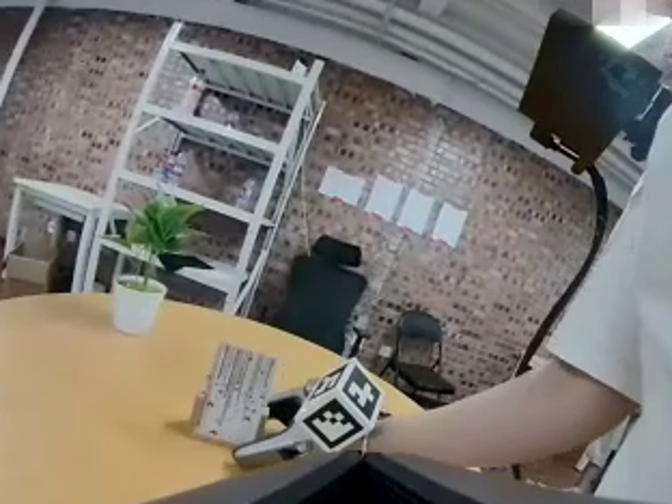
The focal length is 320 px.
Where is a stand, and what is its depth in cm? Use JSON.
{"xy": [238, 393], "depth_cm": 44.6}
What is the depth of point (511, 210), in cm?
289.0
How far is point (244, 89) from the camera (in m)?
2.347
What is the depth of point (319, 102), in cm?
243.6
